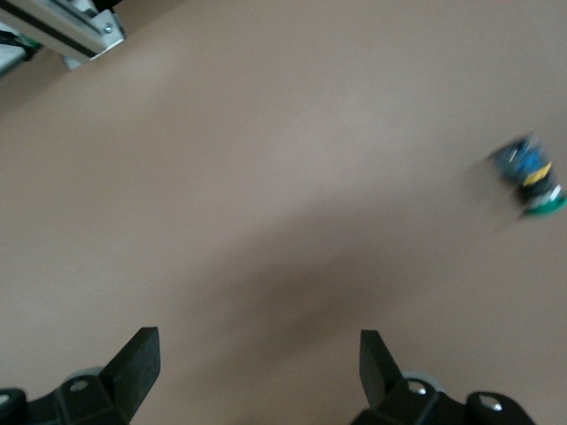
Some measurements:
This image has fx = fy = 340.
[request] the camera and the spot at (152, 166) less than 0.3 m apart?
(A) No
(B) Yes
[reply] A
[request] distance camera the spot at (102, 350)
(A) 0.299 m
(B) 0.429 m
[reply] B
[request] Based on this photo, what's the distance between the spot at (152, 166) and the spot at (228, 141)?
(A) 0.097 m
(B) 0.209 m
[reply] A
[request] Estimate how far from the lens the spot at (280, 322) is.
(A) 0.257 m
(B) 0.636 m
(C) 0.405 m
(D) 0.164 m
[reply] C
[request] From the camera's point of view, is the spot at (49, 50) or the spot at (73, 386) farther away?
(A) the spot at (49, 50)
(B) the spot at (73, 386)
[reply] A
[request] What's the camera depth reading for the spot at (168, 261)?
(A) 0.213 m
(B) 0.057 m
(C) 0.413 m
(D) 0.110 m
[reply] C
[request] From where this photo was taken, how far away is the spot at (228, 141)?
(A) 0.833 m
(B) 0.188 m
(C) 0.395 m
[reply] C
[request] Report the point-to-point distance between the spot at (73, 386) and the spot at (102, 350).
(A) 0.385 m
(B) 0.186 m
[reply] A
